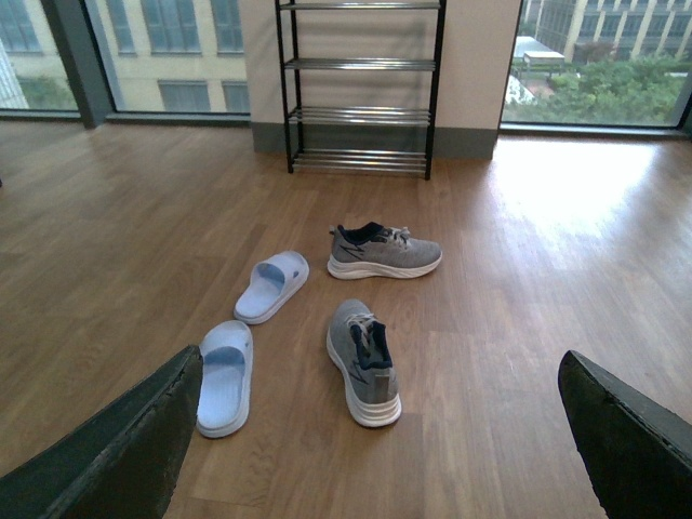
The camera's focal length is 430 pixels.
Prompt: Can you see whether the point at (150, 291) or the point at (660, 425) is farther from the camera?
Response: the point at (150, 291)

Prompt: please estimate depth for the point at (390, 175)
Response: 60.4 in

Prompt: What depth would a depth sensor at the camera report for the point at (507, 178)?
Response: 58.9 in

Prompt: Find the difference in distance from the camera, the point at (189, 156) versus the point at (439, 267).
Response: 27.7 in

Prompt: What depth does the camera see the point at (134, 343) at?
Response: 32.2 in

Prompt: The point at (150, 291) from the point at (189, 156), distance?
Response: 36.6 in

